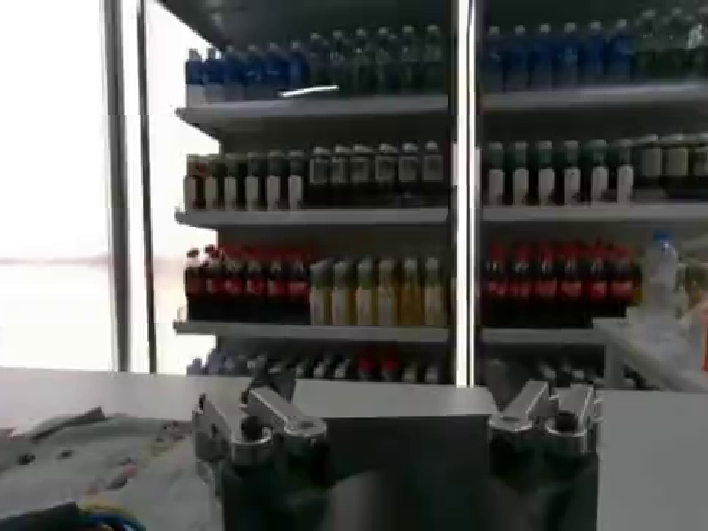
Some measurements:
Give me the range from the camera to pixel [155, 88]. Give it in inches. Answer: Maybe 89.9 inches.
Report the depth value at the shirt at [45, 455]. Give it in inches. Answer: About 17.2 inches from the camera.
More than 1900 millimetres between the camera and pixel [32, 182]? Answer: Yes
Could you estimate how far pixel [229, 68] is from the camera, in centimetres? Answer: 160.6 centimetres from the camera.
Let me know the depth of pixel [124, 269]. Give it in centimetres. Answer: Looks like 234.8 centimetres.
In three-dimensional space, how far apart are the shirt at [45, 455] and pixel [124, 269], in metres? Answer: That's roughly 2.084 metres.
